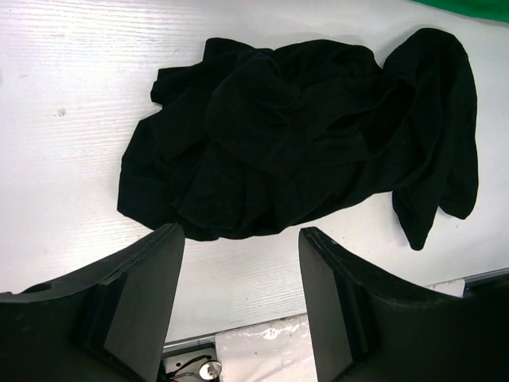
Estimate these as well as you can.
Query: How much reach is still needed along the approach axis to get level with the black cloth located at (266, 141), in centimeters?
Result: 9.7 centimeters.
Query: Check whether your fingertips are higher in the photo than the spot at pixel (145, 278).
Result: Yes.
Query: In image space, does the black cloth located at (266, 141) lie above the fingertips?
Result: Yes.
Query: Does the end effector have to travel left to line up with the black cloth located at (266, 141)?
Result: No.
